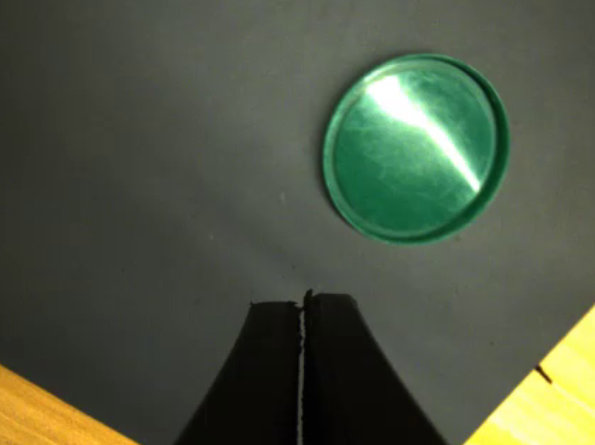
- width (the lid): 7.6 centimetres
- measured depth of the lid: 33.1 centimetres
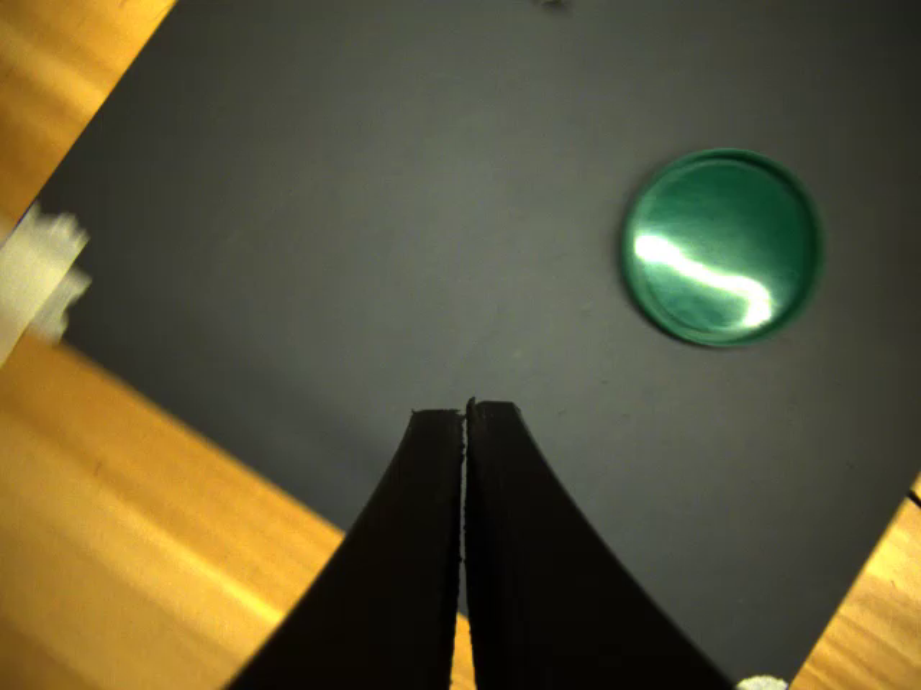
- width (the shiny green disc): 7.8 centimetres
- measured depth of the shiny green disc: 33.8 centimetres
